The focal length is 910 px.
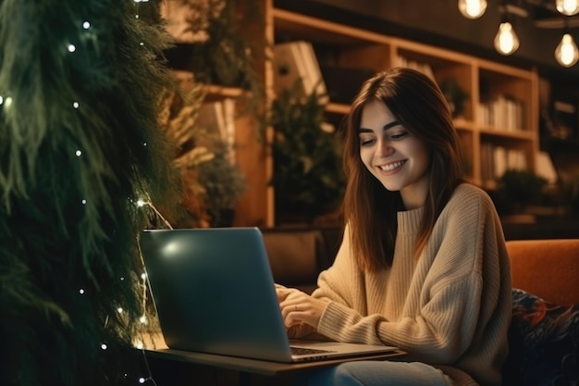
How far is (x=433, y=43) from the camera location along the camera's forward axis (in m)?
5.13

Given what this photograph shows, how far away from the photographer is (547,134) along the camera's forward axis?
6160 mm

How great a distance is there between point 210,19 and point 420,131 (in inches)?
64.4

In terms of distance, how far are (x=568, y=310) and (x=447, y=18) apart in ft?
9.98

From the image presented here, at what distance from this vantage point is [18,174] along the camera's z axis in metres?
1.41

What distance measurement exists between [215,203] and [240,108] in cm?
47

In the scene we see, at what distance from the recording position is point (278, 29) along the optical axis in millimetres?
4281

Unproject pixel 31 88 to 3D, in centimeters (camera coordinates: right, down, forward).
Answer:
(-40, -16, 141)

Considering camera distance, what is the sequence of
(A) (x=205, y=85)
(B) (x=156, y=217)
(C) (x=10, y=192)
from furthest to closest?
(A) (x=205, y=85), (B) (x=156, y=217), (C) (x=10, y=192)

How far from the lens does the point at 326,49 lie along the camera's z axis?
4.76m

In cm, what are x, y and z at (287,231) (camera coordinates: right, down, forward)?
(-1, 13, 314)

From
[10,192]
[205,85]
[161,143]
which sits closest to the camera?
[10,192]

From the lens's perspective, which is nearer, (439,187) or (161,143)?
(161,143)

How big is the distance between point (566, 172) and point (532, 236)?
11.0 feet

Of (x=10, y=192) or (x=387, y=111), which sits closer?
(x=10, y=192)

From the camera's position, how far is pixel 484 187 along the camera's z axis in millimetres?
5566

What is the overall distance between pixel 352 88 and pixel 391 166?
2323 millimetres

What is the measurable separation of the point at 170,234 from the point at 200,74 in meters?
1.76

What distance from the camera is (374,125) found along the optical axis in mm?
2111

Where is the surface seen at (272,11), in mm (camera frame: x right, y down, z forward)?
(-73, -777, 3887)

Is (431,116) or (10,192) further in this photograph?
(431,116)

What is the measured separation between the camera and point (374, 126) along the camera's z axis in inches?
83.1

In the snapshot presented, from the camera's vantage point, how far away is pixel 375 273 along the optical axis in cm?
220
